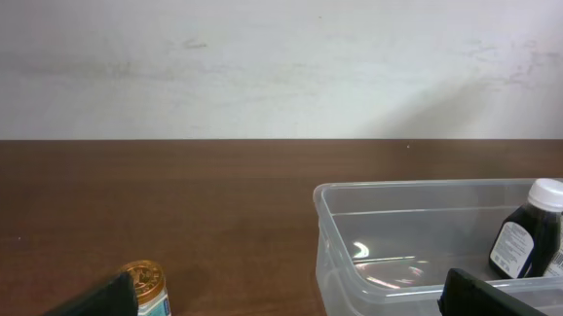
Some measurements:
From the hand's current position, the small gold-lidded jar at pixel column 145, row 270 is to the left.
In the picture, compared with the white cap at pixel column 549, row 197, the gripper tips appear lower.
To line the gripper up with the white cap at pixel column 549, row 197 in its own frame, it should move 0.236 meters to the right and 0.072 meters down.
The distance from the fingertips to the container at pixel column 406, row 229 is 0.267 meters.
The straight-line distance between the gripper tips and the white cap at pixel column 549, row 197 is 0.304 meters.
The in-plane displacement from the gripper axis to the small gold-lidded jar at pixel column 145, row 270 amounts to 0.116 meters to the left and 0.105 meters down.
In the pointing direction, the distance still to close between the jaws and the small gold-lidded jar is 0.119 meters.
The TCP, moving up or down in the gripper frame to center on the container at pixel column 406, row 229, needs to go 0.126 meters down.
